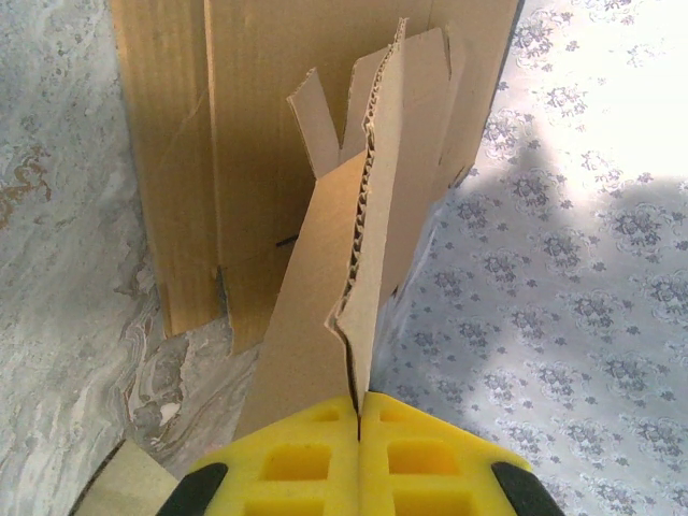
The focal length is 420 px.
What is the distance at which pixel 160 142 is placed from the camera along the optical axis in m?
0.24

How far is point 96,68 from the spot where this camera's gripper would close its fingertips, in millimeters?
208

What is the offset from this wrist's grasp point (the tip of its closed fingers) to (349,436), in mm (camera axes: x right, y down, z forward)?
(-1, -5, -23)

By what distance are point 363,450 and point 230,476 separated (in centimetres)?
2.0

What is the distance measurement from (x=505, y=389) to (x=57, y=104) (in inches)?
25.14

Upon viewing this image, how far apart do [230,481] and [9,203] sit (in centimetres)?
20.8

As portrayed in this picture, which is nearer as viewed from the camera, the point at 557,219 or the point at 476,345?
the point at 557,219

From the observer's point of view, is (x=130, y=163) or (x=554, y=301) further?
(x=554, y=301)

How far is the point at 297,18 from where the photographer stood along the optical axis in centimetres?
26.2

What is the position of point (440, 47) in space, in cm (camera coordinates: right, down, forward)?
(7.9, -18.3, 36.3)

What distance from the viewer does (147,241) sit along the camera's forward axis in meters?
0.26

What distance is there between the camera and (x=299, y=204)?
34.4 centimetres

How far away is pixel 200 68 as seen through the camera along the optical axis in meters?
0.23

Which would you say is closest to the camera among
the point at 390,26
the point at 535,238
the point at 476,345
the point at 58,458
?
the point at 58,458

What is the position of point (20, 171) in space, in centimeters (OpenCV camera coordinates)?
(-15.4, -4.1, 19.6)

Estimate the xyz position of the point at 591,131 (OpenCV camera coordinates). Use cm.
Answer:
(28.8, -15.1, 49.7)

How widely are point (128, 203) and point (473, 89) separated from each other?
398 mm

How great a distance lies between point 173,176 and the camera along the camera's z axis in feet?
0.83

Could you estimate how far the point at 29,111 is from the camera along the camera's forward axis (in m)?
0.19

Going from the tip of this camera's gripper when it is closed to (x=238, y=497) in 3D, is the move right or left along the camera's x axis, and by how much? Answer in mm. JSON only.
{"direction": "left", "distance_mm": 17}

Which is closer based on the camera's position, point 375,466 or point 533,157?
point 375,466

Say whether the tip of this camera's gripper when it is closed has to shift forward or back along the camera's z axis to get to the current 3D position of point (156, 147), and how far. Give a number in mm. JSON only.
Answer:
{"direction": "forward", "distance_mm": 145}

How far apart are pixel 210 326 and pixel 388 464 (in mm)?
295

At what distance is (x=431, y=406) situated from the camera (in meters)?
0.73

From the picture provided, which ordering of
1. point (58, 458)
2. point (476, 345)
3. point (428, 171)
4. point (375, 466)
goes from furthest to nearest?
point (476, 345) > point (428, 171) > point (58, 458) > point (375, 466)

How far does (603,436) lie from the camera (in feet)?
1.84

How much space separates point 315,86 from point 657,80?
39.5cm
